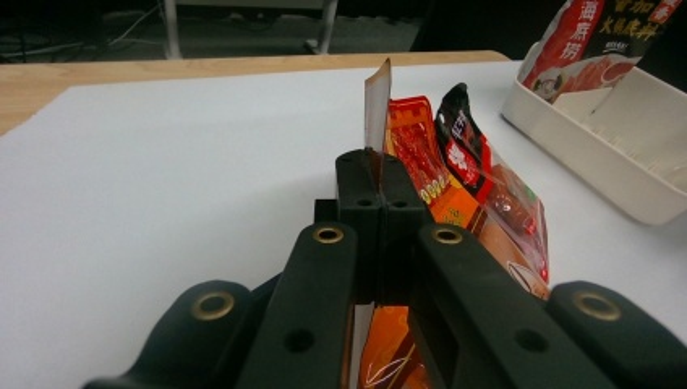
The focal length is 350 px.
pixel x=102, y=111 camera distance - 29.6 cm.
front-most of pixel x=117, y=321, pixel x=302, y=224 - Pixel x=117, y=321.
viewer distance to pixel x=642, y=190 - 34.1 cm.
